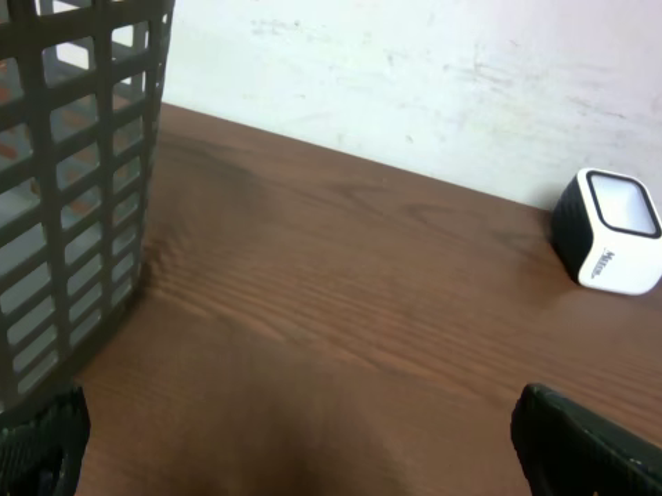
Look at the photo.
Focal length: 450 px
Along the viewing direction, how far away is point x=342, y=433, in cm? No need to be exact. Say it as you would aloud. thirty-one centimetres
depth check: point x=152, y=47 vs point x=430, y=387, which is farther point x=430, y=387
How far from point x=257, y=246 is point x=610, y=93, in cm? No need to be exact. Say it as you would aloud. forty-five centimetres
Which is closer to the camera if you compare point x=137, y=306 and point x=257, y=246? point x=137, y=306
